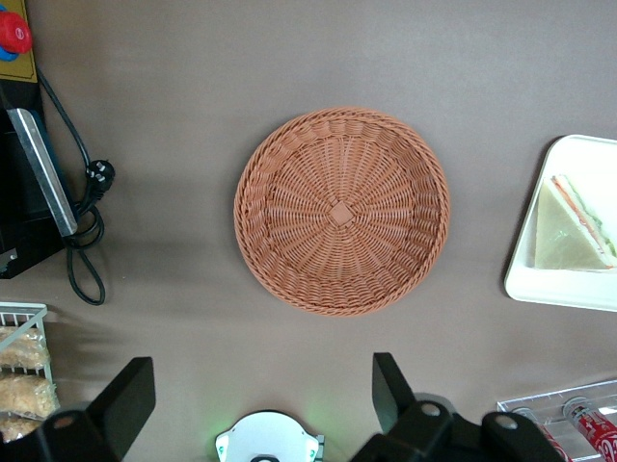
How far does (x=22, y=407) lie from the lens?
596 millimetres

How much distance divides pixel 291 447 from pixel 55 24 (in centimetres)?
73.2

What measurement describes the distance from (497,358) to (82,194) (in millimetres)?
725

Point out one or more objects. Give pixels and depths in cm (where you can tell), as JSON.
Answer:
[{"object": "tray", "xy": [540, 284], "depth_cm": 60.6}, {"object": "cable", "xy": [82, 241]}]

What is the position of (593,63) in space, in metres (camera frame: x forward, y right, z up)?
(0.504, 0.382, 0.234)

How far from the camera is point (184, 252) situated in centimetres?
57.4

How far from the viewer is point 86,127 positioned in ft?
1.675

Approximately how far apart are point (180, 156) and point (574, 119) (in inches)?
22.06

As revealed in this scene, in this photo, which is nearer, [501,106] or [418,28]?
[418,28]

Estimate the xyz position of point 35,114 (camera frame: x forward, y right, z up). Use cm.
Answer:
(46.7, -34.6, 15.3)

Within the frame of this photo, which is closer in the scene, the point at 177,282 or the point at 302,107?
the point at 302,107

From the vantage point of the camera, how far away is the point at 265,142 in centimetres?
47.4

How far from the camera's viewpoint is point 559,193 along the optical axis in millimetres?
544

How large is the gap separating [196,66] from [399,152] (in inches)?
11.59

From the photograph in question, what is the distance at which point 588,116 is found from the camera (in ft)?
1.729

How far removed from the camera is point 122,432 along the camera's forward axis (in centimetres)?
11.7

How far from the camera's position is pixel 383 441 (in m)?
0.087

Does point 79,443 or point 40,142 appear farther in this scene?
point 40,142
